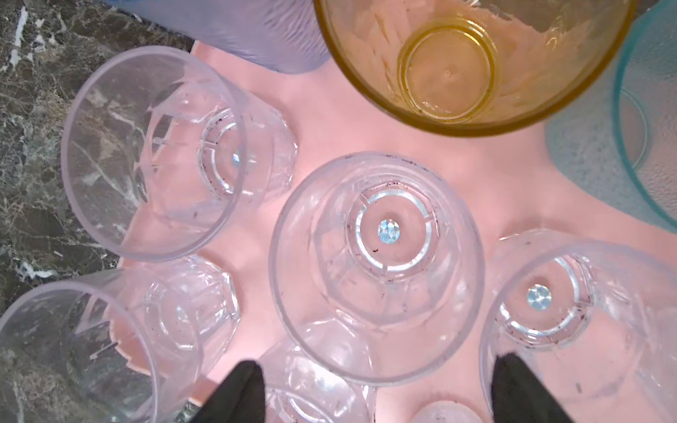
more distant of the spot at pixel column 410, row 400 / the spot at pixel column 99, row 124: The spot at pixel column 410, row 400
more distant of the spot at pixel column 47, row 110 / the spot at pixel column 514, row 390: The spot at pixel column 47, row 110
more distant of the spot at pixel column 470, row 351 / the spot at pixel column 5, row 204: The spot at pixel column 5, row 204
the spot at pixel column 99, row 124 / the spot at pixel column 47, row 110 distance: 141 mm
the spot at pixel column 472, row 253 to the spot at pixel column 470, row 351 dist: 113 mm
